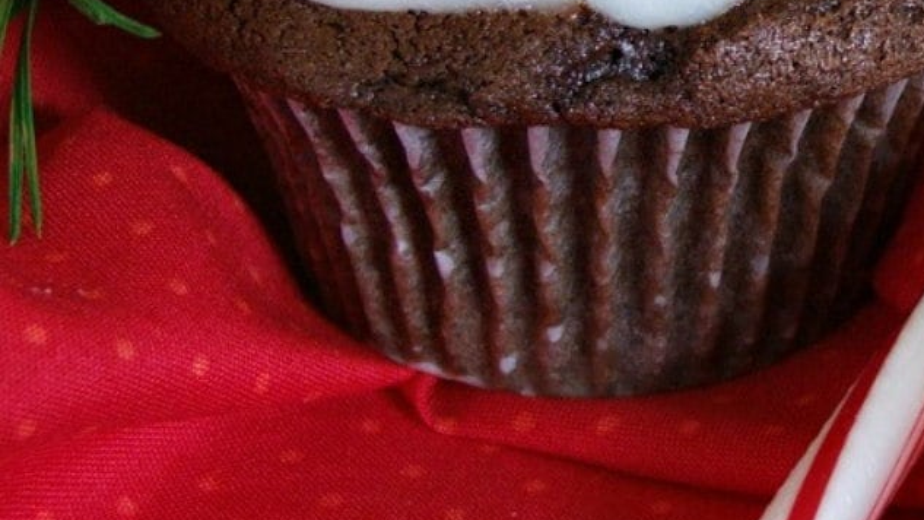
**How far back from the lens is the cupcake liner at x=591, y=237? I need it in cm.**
In this image, the depth of the cupcake liner at x=591, y=237 is roughly 19.6 centimetres.

